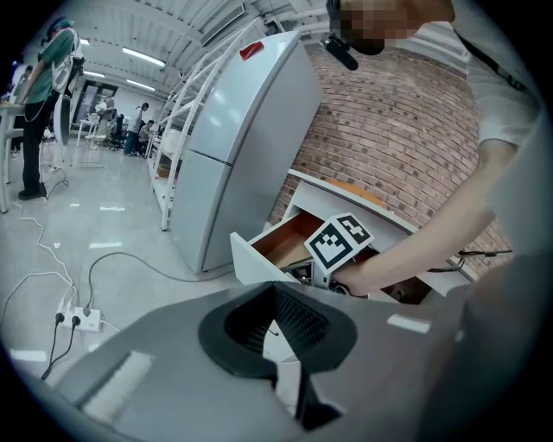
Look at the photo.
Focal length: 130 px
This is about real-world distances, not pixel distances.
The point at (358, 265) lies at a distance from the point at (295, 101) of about 0.85 meters.
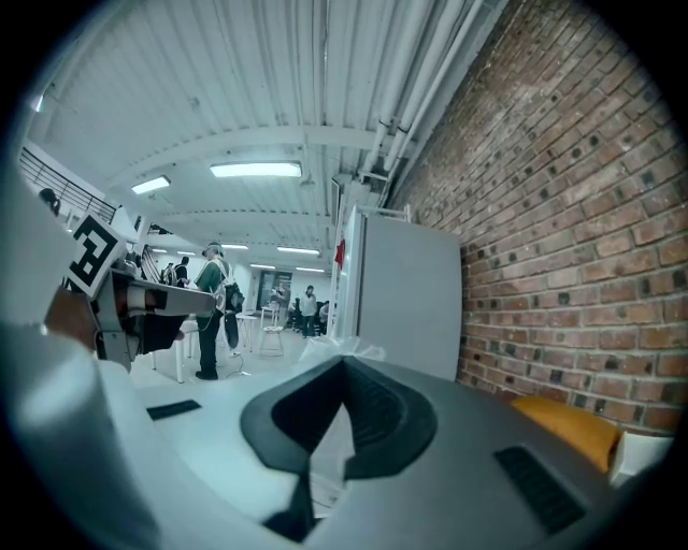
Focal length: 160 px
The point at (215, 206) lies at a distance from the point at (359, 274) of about 4.03 meters.
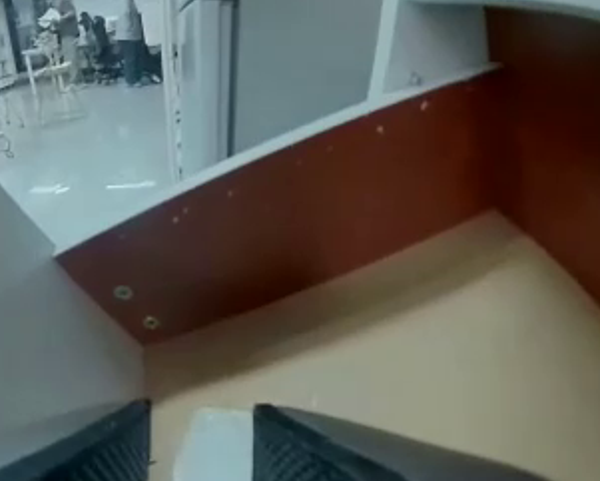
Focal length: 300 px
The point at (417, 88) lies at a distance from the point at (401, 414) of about 0.16 meters.
